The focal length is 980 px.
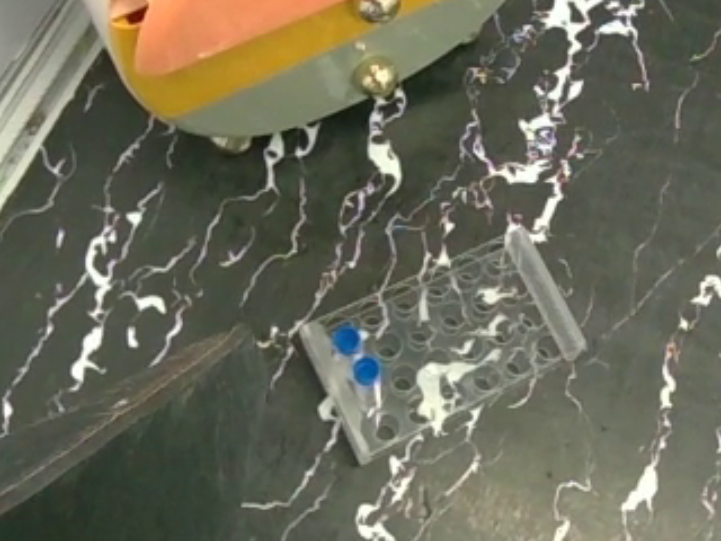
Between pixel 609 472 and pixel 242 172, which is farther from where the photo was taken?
pixel 242 172

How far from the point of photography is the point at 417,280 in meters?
0.557

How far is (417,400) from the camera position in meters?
0.537

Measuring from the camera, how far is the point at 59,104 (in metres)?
0.593

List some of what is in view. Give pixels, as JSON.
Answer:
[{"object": "clear rack", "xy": [440, 346]}]

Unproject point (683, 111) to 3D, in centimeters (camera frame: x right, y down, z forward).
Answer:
(20.3, -10.0, 58.7)

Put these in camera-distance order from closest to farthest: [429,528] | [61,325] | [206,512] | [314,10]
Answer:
[206,512]
[314,10]
[429,528]
[61,325]

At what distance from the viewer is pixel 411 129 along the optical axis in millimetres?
585

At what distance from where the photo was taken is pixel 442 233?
56.6cm

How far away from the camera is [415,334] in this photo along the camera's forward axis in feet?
1.796

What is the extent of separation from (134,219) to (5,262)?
68mm

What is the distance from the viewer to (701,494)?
1.702ft

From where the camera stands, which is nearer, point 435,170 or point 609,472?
point 609,472

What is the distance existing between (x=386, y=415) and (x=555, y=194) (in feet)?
0.536

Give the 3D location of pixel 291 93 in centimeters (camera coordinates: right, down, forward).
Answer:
(-3.3, -9.1, 51.4)

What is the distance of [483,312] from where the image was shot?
1.808 ft

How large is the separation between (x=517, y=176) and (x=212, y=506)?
1.507 feet

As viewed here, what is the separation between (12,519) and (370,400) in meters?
0.422
